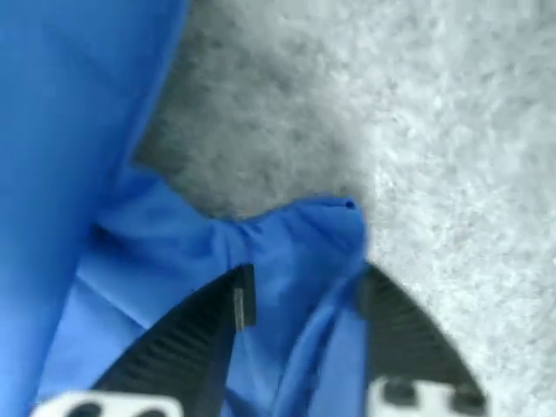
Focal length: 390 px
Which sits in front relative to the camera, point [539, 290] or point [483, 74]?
point [483, 74]
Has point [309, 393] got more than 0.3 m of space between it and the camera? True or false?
false
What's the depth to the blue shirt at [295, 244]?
0.126 m
